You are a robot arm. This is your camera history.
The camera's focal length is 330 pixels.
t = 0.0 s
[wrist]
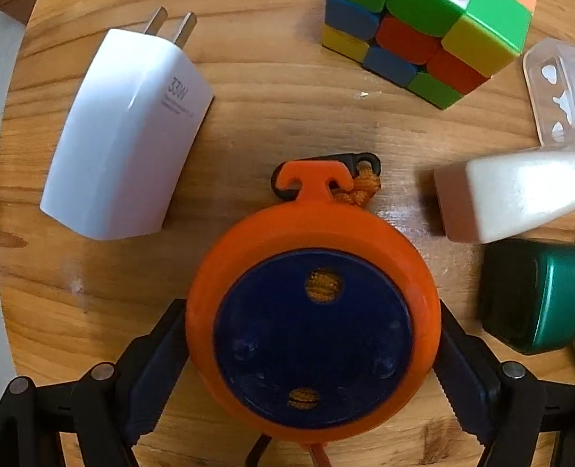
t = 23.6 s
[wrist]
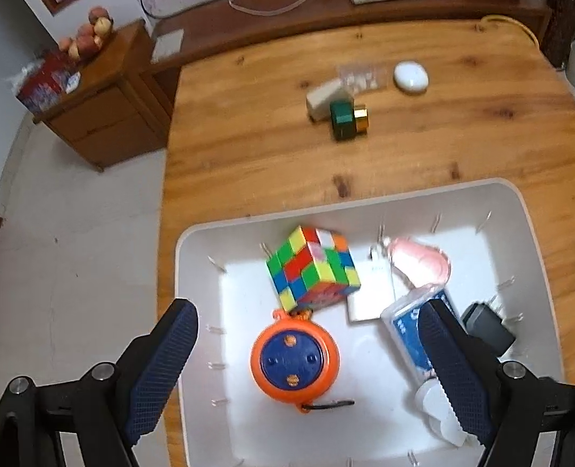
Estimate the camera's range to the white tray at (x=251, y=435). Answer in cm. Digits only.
28.4
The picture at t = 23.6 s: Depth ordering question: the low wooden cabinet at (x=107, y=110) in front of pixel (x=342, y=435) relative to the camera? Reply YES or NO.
NO
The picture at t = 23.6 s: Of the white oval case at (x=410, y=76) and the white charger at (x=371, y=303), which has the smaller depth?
white charger
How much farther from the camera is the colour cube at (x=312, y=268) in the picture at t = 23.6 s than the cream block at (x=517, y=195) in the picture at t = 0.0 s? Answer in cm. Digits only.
18.6
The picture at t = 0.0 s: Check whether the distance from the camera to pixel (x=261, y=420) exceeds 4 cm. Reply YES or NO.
YES
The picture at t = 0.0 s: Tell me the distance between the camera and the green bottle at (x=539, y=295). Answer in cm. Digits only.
7.7
